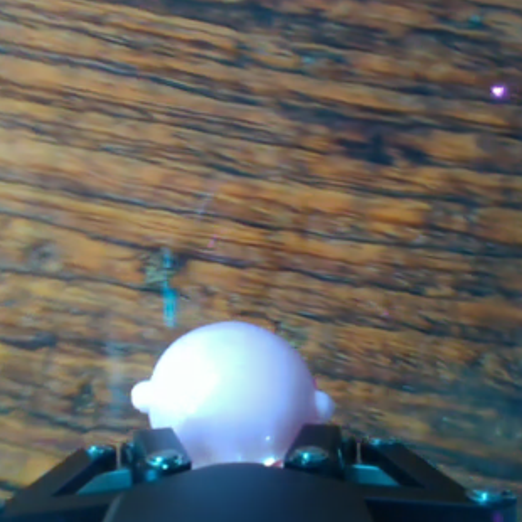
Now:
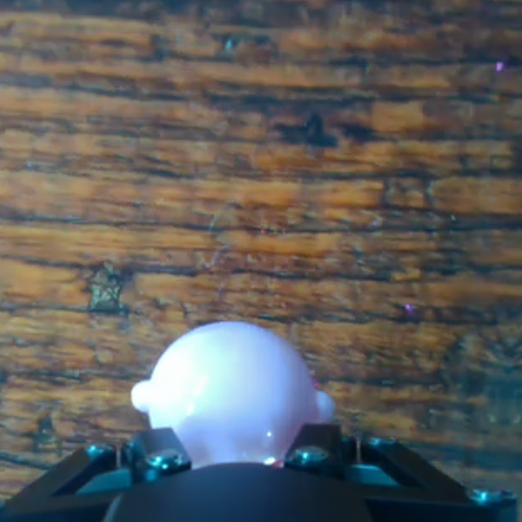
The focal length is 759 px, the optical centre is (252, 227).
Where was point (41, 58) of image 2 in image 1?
[131, 49]
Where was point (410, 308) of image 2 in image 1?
[438, 322]
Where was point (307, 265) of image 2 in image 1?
[349, 271]
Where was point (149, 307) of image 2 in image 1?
[197, 292]
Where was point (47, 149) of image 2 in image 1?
[125, 133]
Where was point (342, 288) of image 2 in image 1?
[378, 297]
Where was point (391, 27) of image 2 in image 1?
[459, 64]
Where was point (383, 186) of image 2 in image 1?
[430, 207]
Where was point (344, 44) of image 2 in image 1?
[414, 73]
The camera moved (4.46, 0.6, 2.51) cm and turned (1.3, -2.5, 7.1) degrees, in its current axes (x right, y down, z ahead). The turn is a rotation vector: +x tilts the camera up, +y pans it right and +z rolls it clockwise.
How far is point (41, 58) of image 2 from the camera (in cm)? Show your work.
Same point in image 1: (131, 49)
Lens distortion: small
Corrected for the turn = (131, 49) rotated by (-1.3, 2.5, -7.1) degrees = (145, 82)
Disparity in x = 145 - 41 = 104 px
Pixels from centre = 145 - 252 = -107 px
Depth = (focal length * move right - pixels from centre * move ahead) / disparity = (759 * 4.46 - (-107) * 2.51) / 104 = (3385.14 - (-268.57)) / 104 = 3653.71 / 104 = 35.1 cm
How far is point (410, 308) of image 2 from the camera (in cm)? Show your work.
Same point in image 1: (438, 322)
Lens distortion: small
Corrected for the turn = (438, 322) rotated by (-1.3, 2.5, -7.1) degrees = (486, 315)
Disparity in x = 486 - 410 = 76 px
Pixels from centre = 486 - 252 = 234 px
Depth = (focal length * move right - pixels from centre * move ahead) / disparity = (759 * 4.46 - 234 * 2.51) / 76 = (3385.14 - 587.34) / 76 = 2797.8 / 76 = 36.8 cm
